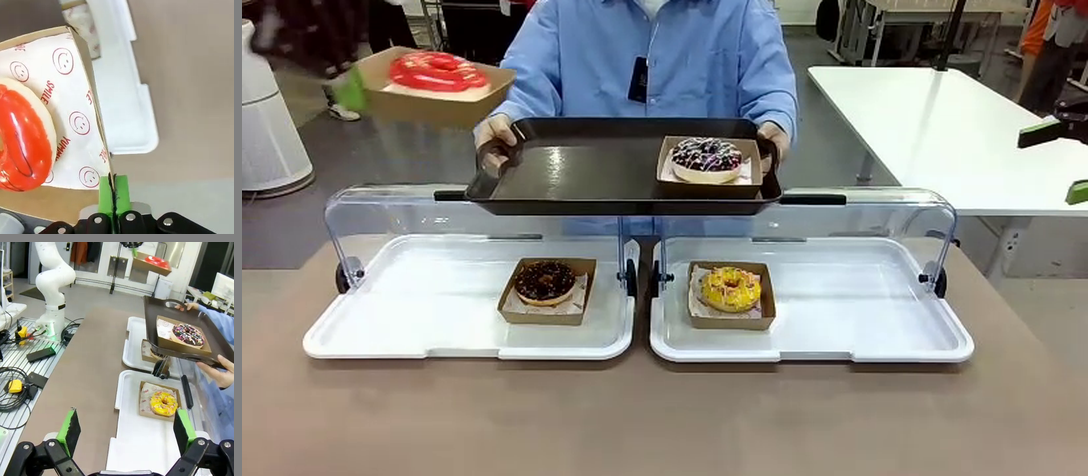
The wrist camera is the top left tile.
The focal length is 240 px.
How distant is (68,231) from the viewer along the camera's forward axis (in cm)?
9.3

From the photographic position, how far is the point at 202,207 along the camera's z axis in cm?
171.2

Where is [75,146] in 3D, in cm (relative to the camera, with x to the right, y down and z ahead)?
(-3.0, 2.2, 17.2)

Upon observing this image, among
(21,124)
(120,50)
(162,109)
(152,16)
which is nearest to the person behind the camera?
(21,124)

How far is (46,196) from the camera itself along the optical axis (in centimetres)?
19.8

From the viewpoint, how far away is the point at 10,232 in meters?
2.546

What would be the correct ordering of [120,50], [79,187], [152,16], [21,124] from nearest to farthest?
1. [21,124]
2. [79,187]
3. [152,16]
4. [120,50]

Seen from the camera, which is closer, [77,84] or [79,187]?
[77,84]

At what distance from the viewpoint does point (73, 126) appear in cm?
16.4

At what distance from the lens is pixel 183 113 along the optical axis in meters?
0.553

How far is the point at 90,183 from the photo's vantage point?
0.186 metres

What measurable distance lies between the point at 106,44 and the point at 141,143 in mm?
259

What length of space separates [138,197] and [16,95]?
179.9cm

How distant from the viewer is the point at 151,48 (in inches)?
19.41

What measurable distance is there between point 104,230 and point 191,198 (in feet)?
5.855

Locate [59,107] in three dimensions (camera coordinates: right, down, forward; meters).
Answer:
(-0.040, -0.006, 0.161)

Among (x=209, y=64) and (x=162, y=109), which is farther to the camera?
(x=162, y=109)

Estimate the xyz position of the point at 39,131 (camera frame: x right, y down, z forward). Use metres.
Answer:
(-0.048, 0.009, 0.143)

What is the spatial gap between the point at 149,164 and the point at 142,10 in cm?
40.0

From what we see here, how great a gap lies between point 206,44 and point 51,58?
1.333ft

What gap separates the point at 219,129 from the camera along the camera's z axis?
55.1 centimetres

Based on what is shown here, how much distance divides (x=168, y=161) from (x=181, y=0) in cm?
40.5
